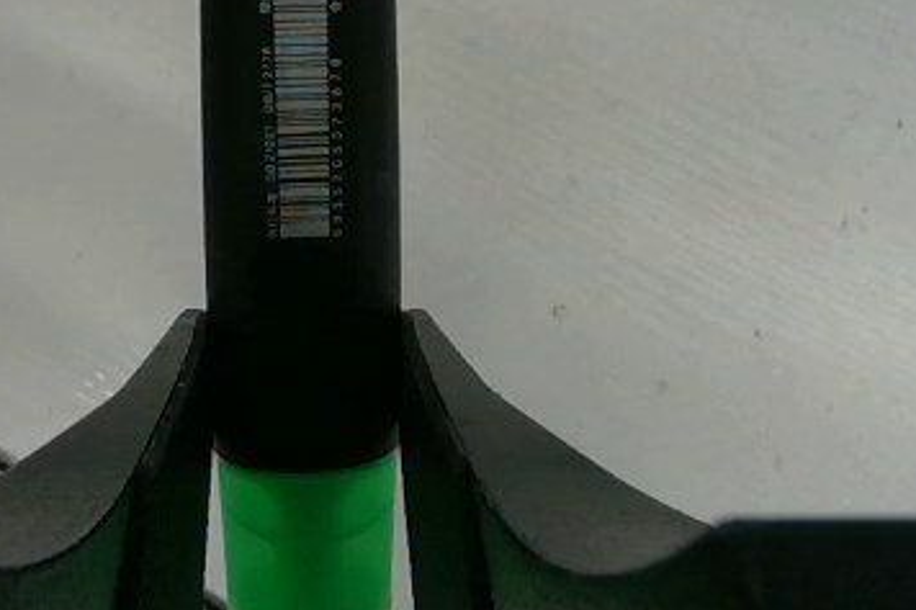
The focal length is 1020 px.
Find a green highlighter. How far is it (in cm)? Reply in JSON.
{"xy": [302, 173], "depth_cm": 12.9}
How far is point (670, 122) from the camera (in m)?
0.277
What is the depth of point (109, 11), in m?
0.326
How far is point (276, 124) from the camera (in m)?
0.128
